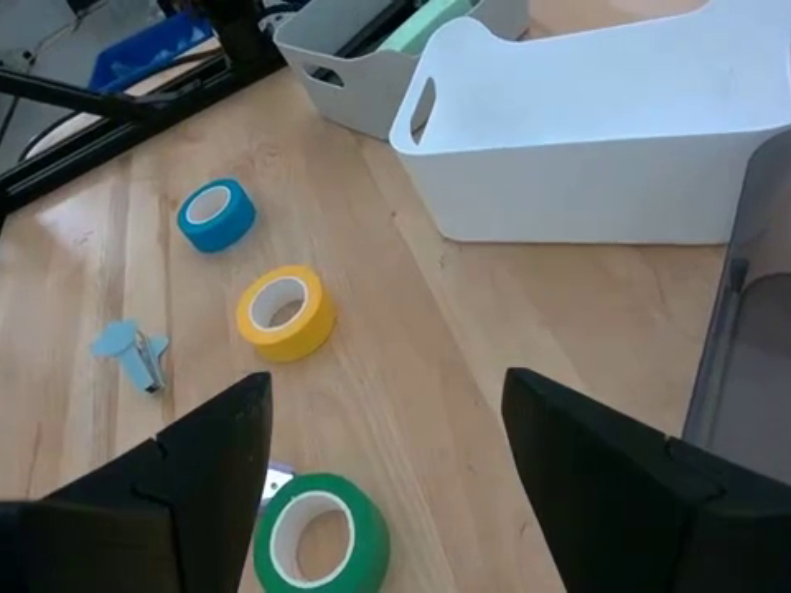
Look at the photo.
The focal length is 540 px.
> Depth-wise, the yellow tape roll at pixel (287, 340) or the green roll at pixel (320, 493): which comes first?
green roll
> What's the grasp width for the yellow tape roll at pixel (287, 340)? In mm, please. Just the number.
58
